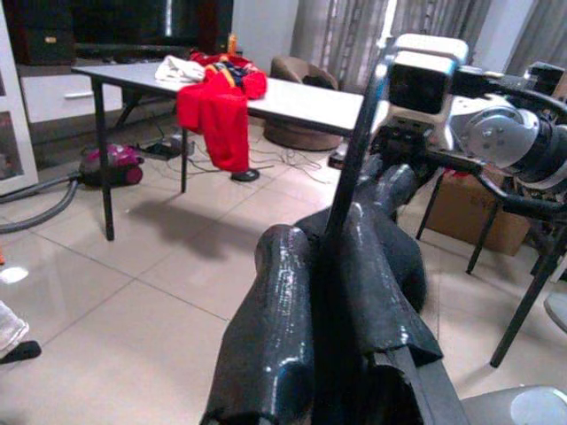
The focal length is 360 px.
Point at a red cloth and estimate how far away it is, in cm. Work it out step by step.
Location: (213, 101)
Endpoints: (177, 101), (246, 116)
Apparent size = √((246 - 177)² + (116 - 101)²) = 71 px
Physical size ≈ 21.4 cm
Depth = focal length × physical size / apparent size = 360 × 21.4 / 71 = 108.5 cm
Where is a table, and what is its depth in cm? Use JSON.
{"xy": [291, 94], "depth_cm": 123.3}
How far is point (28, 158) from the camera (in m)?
1.469
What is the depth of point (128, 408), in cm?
87.1
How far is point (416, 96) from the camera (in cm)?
23.2
